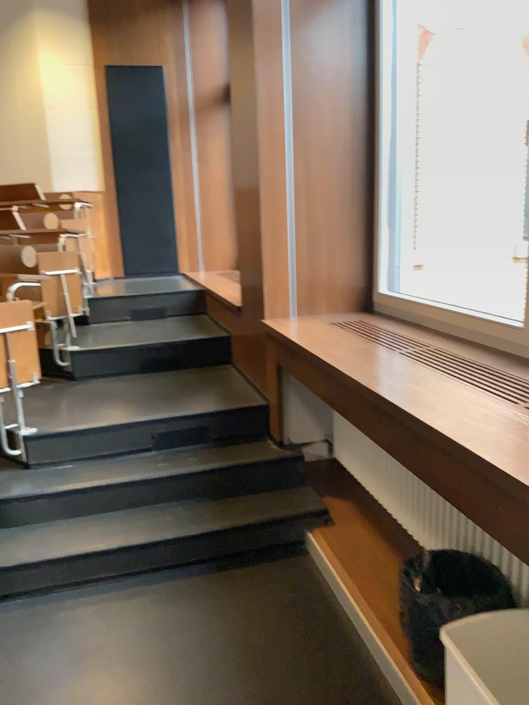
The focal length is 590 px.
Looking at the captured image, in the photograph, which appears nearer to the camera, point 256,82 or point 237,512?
point 237,512

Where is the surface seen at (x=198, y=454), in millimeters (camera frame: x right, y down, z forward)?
(-339, 573, 3064)

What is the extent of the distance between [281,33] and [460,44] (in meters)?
0.94

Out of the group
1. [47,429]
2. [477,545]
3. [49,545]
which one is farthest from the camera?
[47,429]

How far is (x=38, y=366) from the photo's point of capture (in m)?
2.98

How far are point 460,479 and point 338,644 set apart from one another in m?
1.02

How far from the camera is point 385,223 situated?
3.14 m

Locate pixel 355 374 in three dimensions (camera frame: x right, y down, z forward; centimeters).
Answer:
(33, 11, 207)

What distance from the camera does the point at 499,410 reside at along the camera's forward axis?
160cm

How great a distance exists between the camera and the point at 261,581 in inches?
97.6

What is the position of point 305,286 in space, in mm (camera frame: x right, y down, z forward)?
(228, -313, 3152)

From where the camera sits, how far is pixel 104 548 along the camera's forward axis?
2.49 meters

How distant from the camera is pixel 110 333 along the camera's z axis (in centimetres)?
420

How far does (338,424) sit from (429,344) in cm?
100

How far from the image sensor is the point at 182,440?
3141 mm

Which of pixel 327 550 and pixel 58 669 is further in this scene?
pixel 327 550

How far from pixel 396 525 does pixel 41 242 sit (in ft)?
9.89

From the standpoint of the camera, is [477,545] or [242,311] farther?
[242,311]

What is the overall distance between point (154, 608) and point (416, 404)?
1.38m

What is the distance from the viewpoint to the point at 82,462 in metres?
2.95

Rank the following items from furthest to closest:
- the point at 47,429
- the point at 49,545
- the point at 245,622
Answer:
the point at 47,429 > the point at 49,545 > the point at 245,622

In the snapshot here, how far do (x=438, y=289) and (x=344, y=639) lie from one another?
1.93 m

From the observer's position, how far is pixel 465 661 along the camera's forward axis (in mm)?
1446
